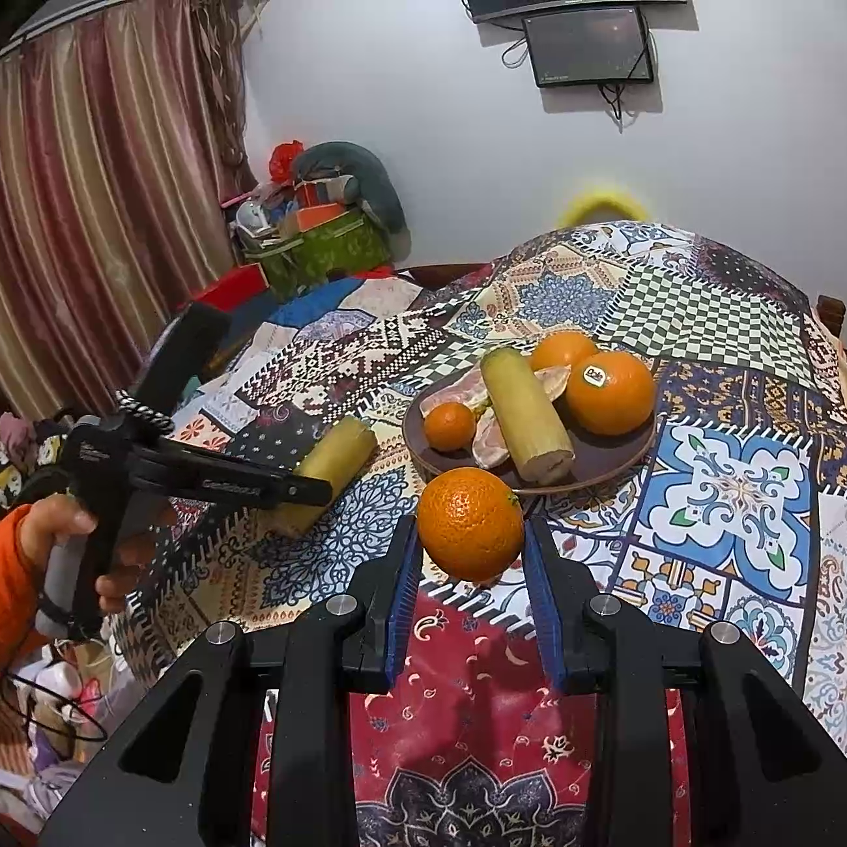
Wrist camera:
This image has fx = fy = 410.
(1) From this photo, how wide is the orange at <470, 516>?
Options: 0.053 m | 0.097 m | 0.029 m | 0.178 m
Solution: 0.029 m
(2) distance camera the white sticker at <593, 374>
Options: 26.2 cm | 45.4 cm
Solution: 26.2 cm
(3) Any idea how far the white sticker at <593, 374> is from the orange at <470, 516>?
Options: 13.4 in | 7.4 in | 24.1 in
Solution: 7.4 in
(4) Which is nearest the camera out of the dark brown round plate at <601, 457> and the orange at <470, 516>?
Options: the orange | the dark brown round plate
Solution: the orange
